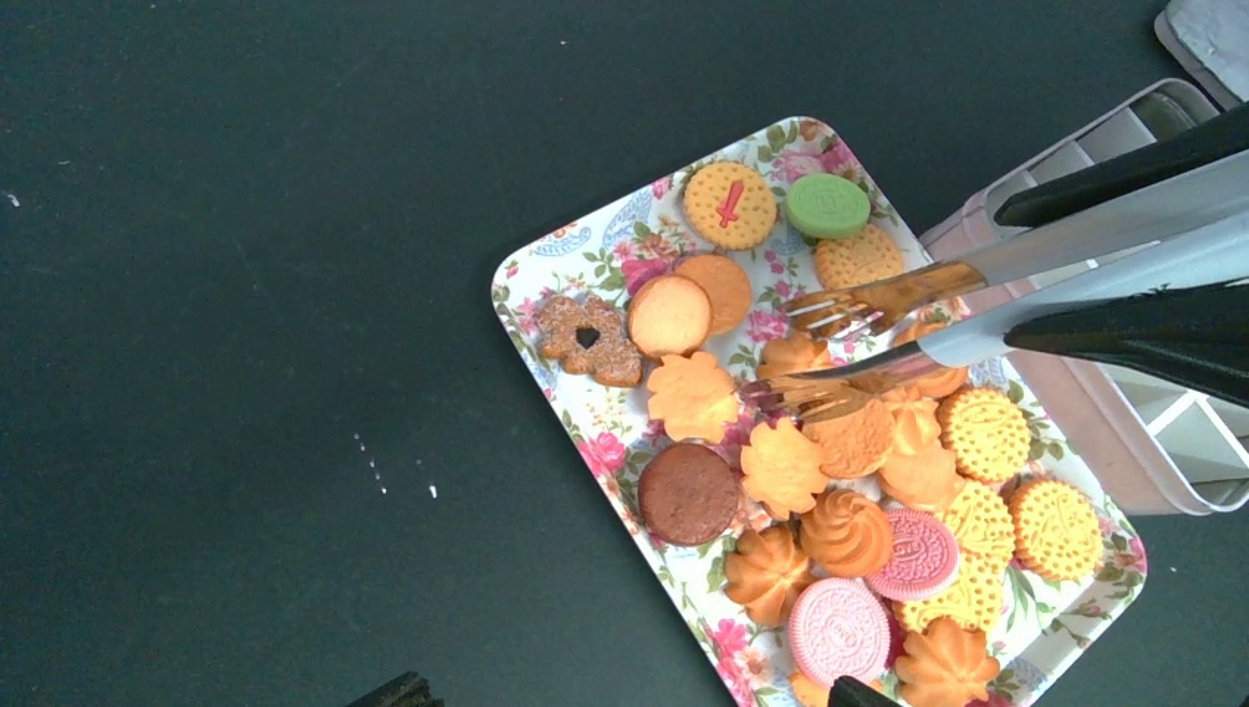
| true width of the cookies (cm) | 3.8 |
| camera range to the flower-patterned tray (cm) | 31.9 |
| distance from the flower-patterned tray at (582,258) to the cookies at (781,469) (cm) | 13.8 |
